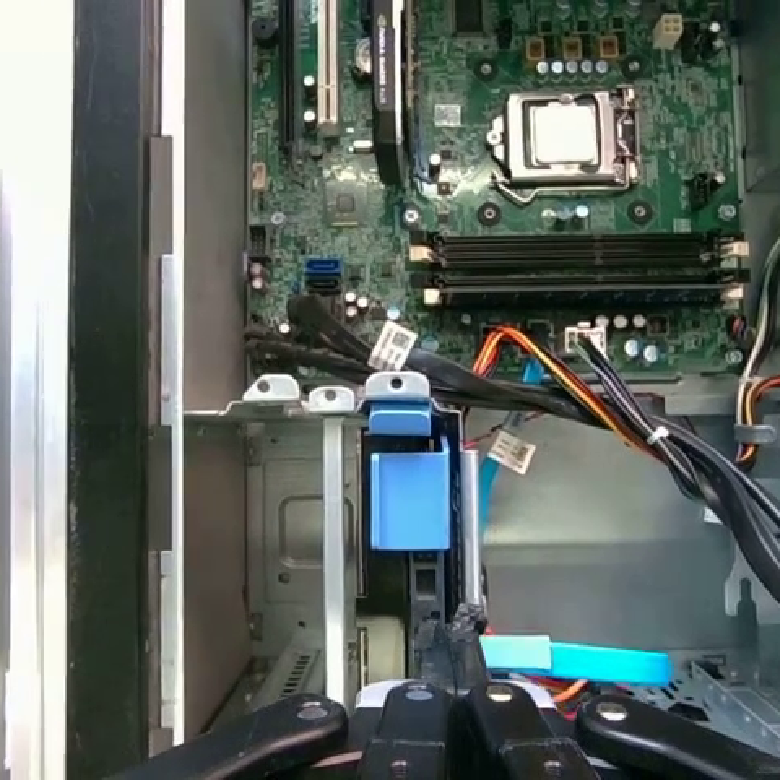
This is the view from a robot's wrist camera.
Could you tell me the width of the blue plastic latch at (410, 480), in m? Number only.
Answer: 0.021
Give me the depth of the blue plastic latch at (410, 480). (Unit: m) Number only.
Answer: 0.172
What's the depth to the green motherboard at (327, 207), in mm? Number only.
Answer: 318
